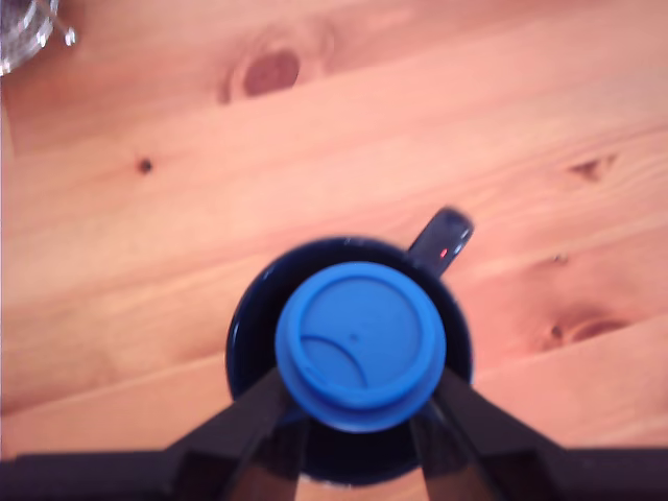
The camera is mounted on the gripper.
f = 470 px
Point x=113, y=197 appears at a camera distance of 27 centimetres.
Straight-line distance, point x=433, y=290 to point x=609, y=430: 15 centimetres.
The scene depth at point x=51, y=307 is 25 centimetres.
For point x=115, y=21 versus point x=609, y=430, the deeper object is point x=115, y=21.
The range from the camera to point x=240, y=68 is 28 centimetres.
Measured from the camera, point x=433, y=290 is 16 centimetres away.
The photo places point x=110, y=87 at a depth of 28 centimetres.
